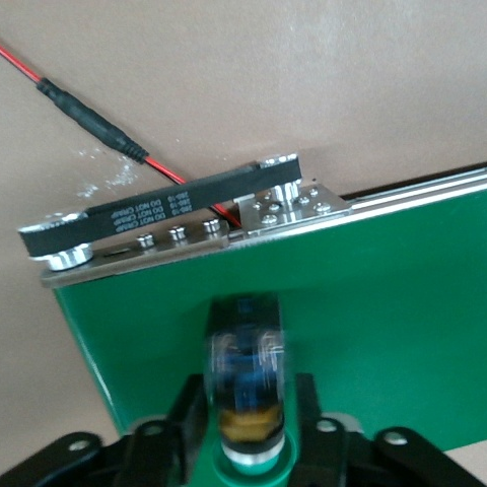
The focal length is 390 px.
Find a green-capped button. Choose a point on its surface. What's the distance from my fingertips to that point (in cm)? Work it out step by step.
Where the fingertips would meet: at (251, 396), depth: about 16.4 cm
Green-capped button: at (247, 406), depth: about 13.5 cm
Forward = object depth - fingertip depth = 13.5 - 16.4 = -2.9 cm
Right of the fingertips: about 0.0 cm
Down from the fingertips: about -0.8 cm
Total distance = sqrt(forward^2 + right^2 + down^2) = sqrt((-2.9)^2 + 0.0^2 + (-0.8)^2) = 3.0 cm
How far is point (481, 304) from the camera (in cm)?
19.1
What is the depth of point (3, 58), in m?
0.190
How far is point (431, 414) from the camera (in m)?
0.209
